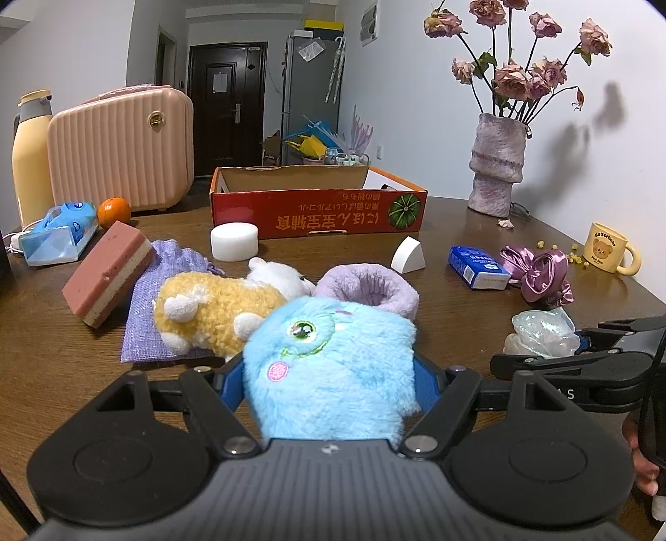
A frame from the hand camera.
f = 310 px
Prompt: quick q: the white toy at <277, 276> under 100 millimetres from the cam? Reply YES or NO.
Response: NO

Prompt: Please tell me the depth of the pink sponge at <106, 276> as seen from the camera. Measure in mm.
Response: Approximately 225 millimetres.

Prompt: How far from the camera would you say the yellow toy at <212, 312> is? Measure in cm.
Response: I'd say 19.1 centimetres.

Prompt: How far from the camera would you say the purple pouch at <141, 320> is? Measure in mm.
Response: I'd say 213 millimetres.

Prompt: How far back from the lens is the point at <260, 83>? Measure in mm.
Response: 3978 millimetres from the camera.

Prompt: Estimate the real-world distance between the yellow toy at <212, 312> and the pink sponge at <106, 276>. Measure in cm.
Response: It's about 13.0 centimetres.

